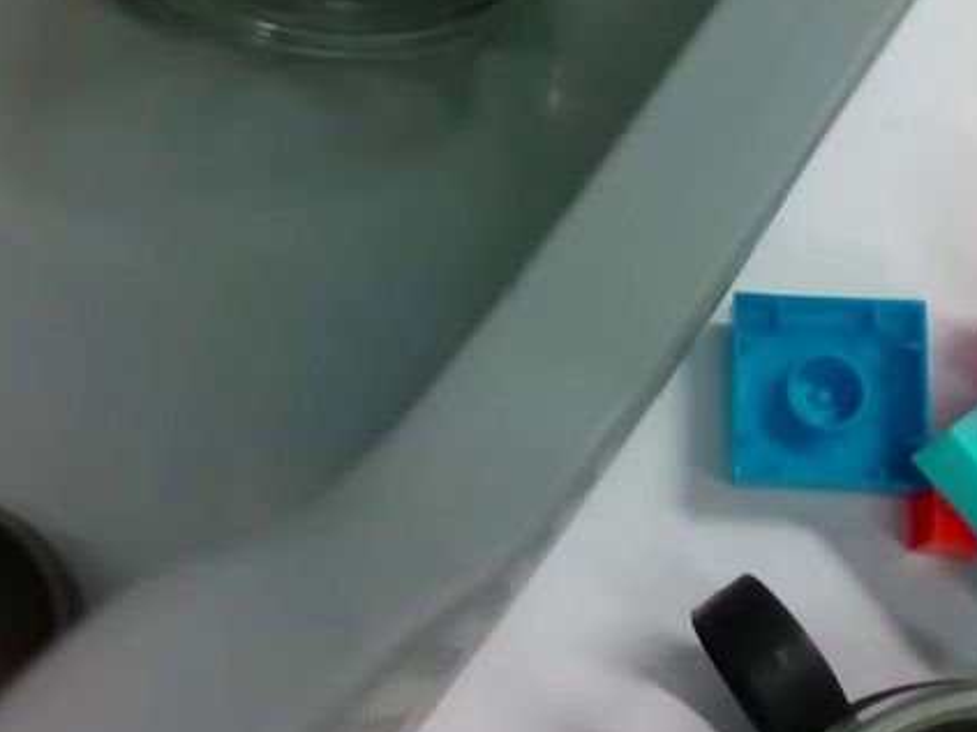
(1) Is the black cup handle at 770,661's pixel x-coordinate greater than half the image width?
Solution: Yes.
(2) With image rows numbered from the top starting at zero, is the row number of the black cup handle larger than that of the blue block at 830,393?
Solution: Yes.
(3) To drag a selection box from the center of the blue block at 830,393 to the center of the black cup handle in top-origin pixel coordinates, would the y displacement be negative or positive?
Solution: Positive.
